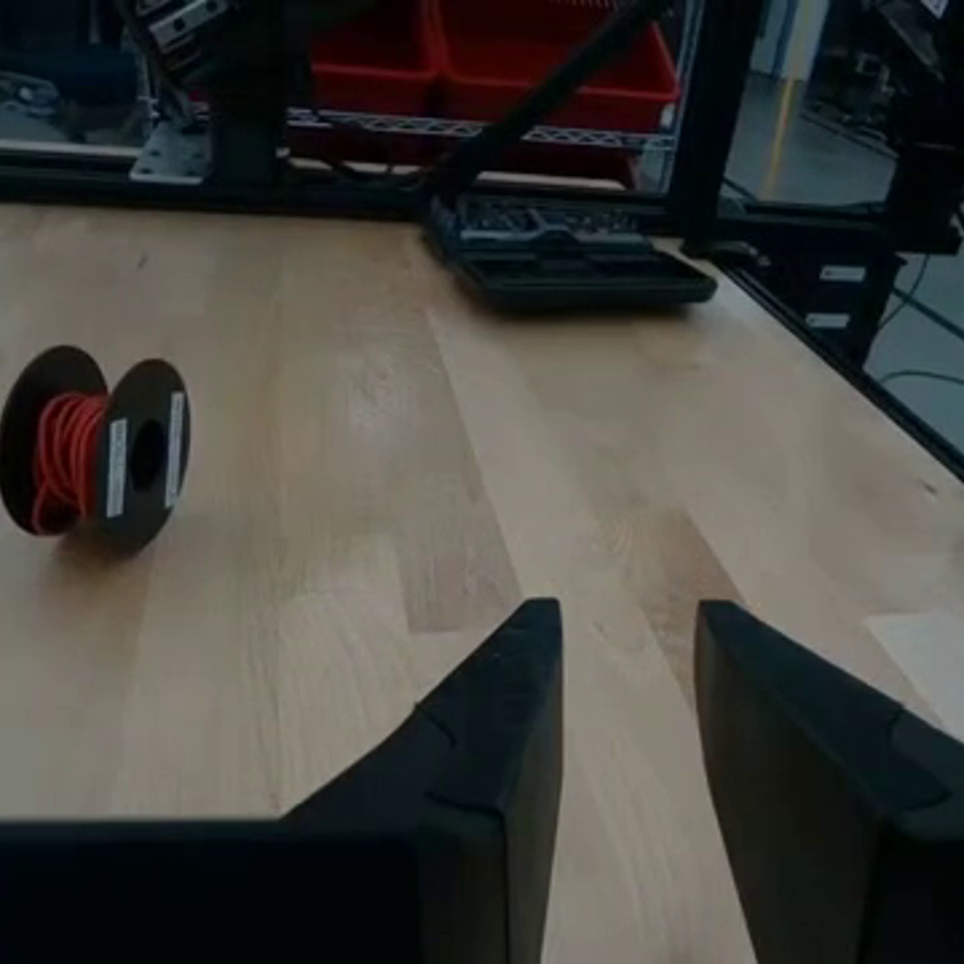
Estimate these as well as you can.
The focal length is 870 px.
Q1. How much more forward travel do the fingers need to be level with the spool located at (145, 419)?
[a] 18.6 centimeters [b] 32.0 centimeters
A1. [a]

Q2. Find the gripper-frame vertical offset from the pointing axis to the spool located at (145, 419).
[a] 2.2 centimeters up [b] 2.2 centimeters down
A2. [b]

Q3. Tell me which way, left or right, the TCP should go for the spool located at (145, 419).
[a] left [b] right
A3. [a]

